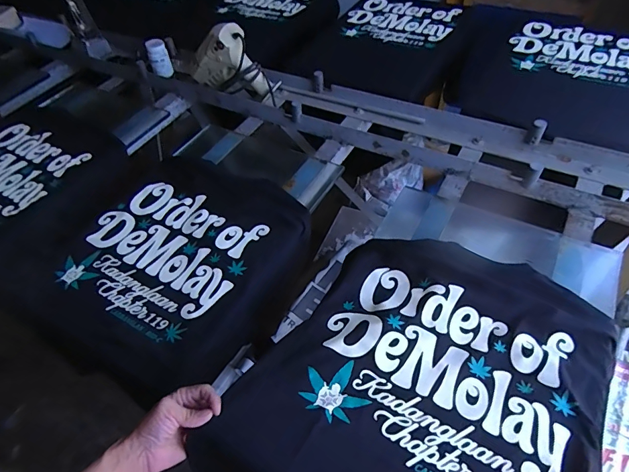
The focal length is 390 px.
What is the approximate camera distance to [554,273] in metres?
0.71

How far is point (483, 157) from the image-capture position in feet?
3.11

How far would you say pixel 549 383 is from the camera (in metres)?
0.57

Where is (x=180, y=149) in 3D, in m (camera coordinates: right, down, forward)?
(-0.355, -0.227, 1.038)

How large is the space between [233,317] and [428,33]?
1.21m

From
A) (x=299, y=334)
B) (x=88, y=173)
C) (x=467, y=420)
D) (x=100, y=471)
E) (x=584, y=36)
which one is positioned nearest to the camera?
(x=100, y=471)

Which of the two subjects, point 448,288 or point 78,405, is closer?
point 448,288

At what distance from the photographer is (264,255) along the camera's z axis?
2.506ft

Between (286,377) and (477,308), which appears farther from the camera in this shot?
(477,308)

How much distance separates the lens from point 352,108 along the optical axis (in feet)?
3.65

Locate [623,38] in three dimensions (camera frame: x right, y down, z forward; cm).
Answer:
(92.9, -59.1, 126.4)

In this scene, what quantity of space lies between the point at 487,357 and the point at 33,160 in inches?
47.08

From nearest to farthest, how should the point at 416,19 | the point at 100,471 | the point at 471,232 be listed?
the point at 100,471 < the point at 471,232 < the point at 416,19

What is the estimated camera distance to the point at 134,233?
0.83 metres

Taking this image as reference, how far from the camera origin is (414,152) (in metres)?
0.92

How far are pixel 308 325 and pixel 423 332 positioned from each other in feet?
0.60

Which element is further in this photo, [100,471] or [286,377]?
[286,377]

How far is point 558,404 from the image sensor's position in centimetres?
54.6

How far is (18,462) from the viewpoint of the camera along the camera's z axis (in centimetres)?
133.7

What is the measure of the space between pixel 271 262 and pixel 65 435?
135.8 centimetres

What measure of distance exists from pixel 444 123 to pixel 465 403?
0.70 meters

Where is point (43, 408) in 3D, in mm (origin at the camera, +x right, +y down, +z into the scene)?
(-1092, 697, 1500)

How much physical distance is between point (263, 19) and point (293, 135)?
73.6 cm
